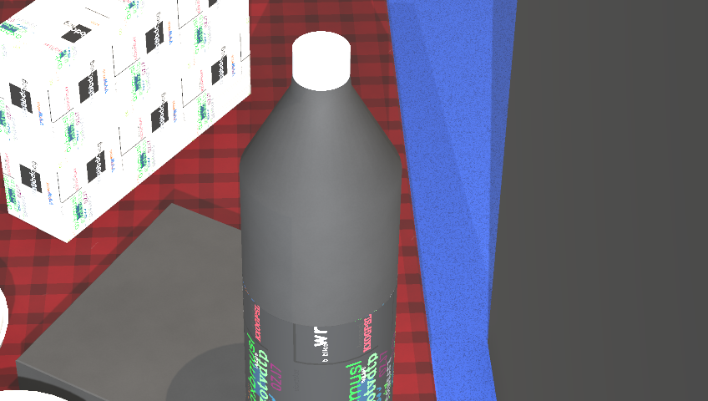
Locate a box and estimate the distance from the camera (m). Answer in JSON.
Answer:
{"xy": [152, 322], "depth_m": 1.216}

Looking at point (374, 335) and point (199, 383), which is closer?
point (374, 335)

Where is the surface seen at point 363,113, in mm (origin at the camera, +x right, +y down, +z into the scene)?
(5, -46, 989)

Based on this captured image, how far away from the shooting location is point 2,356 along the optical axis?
1.230 meters

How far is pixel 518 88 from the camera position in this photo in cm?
182.4

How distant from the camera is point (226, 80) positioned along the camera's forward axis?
141.1 centimetres

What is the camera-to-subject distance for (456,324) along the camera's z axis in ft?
7.007

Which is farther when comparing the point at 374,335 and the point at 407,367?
the point at 407,367

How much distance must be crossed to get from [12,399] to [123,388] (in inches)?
2.68

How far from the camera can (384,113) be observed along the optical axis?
1434 millimetres

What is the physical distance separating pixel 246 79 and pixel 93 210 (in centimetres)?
17.8

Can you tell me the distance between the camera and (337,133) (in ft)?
3.203

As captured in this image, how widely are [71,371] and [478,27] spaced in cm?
148.2

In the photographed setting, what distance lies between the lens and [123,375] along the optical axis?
1.179 m

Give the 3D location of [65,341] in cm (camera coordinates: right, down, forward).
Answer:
(-18.4, 9.0, 120.1)

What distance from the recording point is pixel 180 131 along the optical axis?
4.540 ft

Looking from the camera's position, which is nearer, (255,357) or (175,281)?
(255,357)

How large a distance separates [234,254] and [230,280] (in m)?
0.026
